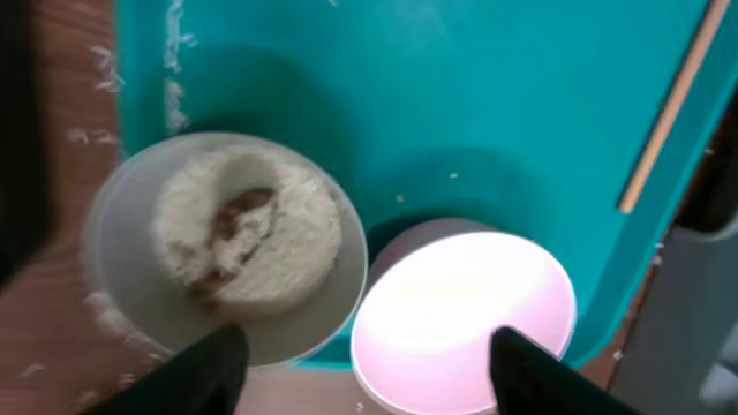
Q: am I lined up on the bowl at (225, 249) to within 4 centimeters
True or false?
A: false
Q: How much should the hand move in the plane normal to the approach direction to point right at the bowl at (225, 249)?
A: left: 2.8 inches, then down: 1.1 inches
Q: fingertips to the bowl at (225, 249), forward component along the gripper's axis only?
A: around 3.4 inches
